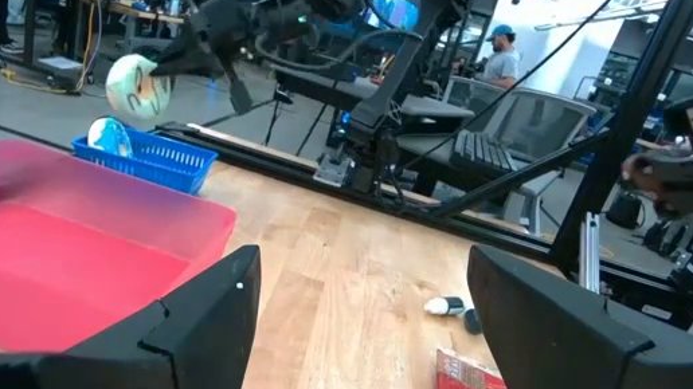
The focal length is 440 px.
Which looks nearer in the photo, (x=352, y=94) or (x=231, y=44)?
(x=231, y=44)

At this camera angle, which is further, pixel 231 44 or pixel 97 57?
pixel 97 57

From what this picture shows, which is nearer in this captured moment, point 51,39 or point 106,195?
point 106,195

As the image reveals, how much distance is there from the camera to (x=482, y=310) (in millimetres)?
101

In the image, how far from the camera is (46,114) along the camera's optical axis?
307.9 centimetres

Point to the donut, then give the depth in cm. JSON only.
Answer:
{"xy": [134, 86], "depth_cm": 48.8}

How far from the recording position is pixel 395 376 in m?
0.373

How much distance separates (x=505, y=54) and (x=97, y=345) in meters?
3.836

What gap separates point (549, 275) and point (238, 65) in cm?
49.7

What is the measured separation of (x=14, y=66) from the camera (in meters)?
3.769

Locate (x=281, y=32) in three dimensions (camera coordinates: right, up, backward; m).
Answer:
(-0.080, 0.199, -0.526)

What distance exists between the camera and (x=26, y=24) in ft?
12.019

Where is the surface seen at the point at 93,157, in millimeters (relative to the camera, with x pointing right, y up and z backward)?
(-297, 43, -492)

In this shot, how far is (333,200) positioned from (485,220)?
0.285m

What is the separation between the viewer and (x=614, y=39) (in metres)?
3.493

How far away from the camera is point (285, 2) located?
0.513 meters

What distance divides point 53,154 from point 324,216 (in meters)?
0.359

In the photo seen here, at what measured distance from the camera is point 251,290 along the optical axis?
0.096 meters
